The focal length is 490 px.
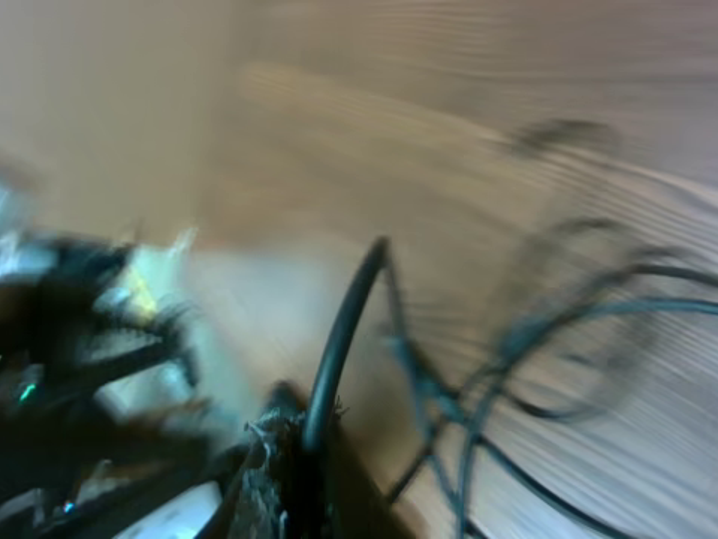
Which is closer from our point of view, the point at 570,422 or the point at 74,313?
the point at 74,313

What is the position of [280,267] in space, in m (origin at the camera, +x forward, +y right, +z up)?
(0.655, -0.108, 0.003)

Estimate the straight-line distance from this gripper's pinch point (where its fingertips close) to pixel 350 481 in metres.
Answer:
0.03

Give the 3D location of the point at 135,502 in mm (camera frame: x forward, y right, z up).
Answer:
(154, -74, -77)

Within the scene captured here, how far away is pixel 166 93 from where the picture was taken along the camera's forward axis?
0.76 m

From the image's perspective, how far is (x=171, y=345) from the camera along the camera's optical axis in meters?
0.25

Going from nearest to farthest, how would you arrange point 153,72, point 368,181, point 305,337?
point 368,181
point 305,337
point 153,72

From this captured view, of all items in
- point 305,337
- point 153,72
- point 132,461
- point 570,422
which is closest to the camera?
point 132,461

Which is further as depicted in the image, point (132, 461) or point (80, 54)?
point (80, 54)

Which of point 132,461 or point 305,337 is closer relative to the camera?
point 132,461

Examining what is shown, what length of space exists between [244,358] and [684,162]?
1.838 ft

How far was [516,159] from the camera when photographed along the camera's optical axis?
0.43 meters

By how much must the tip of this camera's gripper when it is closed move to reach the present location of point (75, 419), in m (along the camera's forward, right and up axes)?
(0.047, -0.078, -0.012)

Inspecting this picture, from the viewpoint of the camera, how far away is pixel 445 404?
0.45 meters

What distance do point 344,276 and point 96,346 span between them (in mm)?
351

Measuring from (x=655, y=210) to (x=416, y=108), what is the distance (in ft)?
0.83

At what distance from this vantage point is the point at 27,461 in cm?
12.9

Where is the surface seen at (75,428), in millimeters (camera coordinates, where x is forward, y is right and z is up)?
(139, -85, -48)

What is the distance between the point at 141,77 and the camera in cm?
72.9

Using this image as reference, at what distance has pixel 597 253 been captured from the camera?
372mm

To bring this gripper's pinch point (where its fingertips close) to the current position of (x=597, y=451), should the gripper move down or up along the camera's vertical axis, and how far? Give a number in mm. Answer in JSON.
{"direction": "down", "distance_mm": 94}

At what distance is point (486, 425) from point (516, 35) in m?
0.34

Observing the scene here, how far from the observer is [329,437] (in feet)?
0.27

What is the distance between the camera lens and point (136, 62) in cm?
71.7

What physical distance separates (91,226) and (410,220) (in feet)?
1.85

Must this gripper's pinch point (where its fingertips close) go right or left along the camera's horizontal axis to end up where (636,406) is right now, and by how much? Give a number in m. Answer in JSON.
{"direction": "right", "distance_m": 0.195}

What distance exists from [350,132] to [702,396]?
423 millimetres
